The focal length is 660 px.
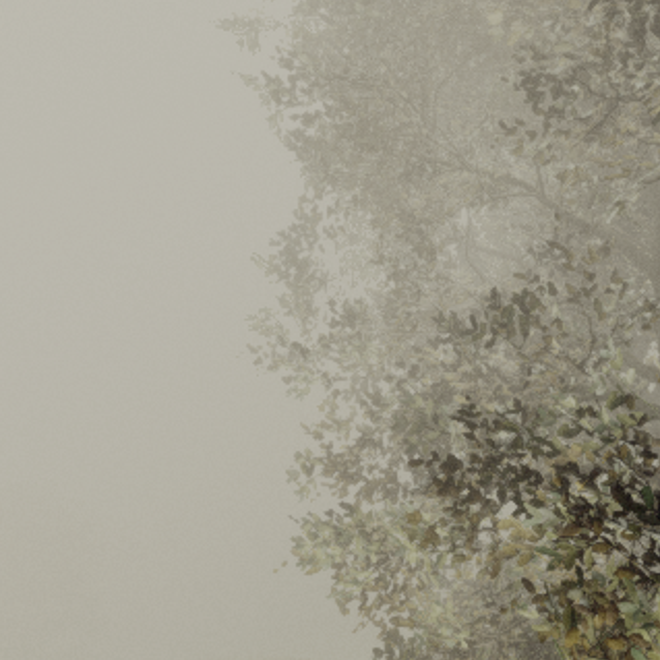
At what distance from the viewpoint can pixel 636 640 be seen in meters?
4.00

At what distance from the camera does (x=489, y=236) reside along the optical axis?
1818cm

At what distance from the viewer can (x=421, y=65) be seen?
1140 cm

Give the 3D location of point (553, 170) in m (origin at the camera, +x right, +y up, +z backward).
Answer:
(4.18, 2.96, -11.83)

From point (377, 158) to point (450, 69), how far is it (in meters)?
2.26

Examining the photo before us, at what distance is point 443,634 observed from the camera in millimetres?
8639

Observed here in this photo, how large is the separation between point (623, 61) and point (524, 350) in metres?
7.15

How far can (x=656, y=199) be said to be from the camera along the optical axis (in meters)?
9.71

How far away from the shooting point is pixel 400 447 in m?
11.4

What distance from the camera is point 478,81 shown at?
13057 mm

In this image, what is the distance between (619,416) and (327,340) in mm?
7300

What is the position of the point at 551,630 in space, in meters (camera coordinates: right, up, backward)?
(1.82, -2.41, -5.27)

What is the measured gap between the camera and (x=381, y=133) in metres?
10.6

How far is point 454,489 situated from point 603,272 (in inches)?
311

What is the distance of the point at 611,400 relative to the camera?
543 cm

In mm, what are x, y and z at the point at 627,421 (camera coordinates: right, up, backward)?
(2471, -738, -5259)
